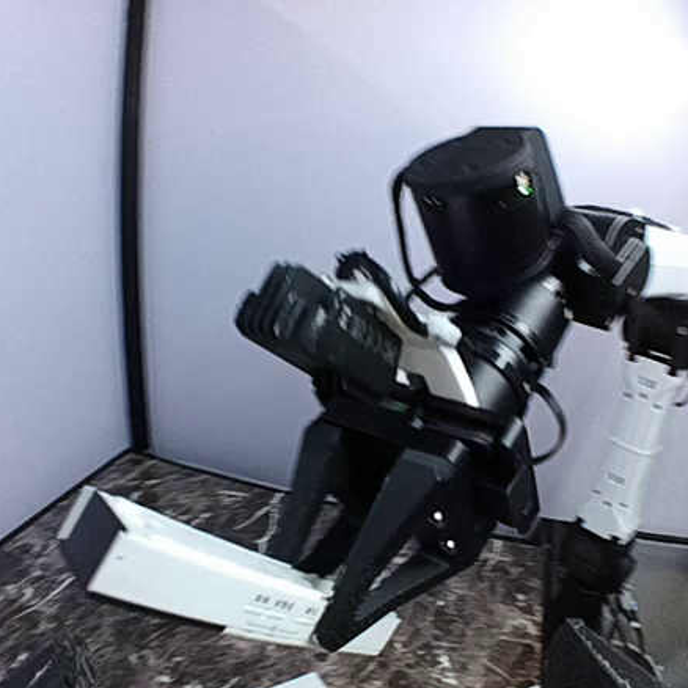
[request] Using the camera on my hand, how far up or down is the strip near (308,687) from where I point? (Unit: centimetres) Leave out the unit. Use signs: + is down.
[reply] 32.9
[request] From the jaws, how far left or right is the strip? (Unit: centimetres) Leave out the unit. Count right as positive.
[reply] -0.5
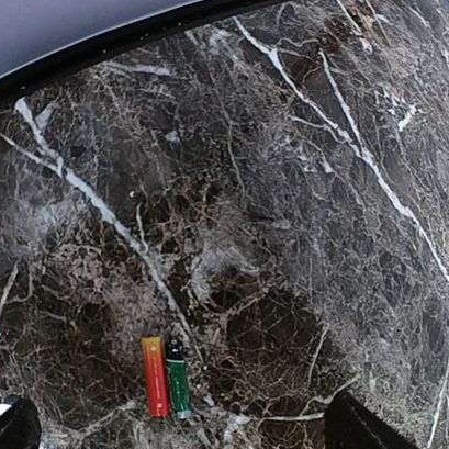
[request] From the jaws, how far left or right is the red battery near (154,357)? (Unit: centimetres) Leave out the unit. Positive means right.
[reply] -1.4
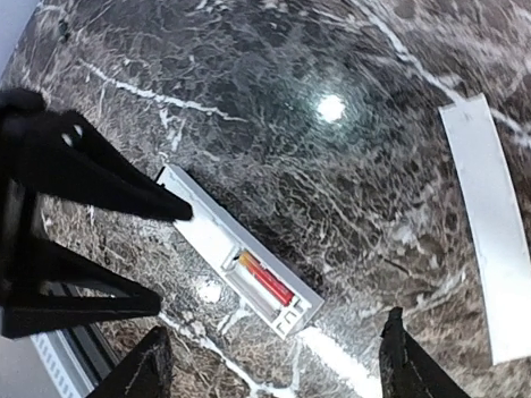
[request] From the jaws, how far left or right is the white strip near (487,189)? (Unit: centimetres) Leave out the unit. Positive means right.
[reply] 11.7
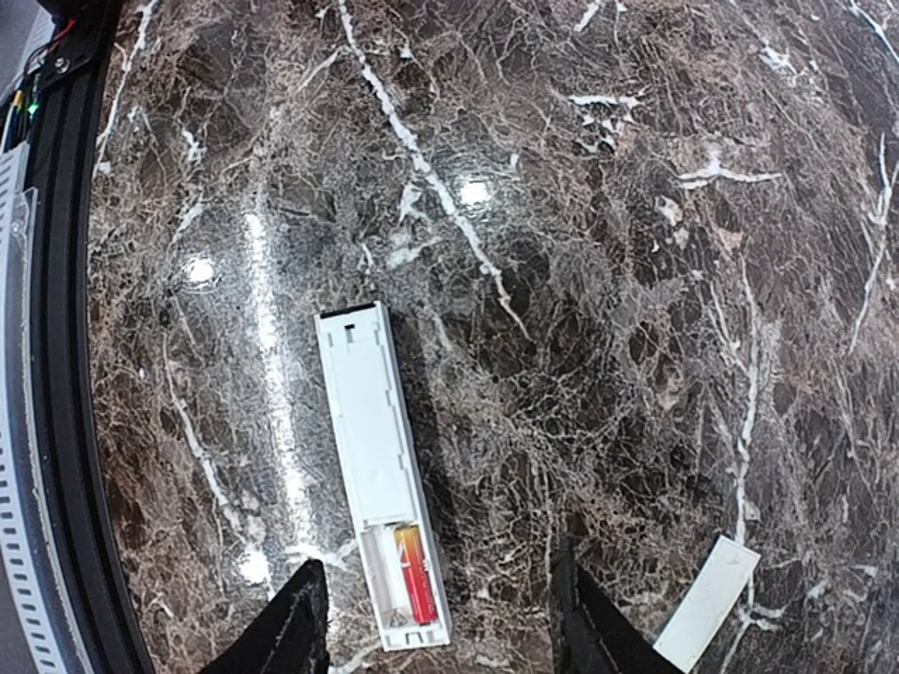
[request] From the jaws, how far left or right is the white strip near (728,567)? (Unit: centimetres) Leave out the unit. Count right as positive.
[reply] 14.1
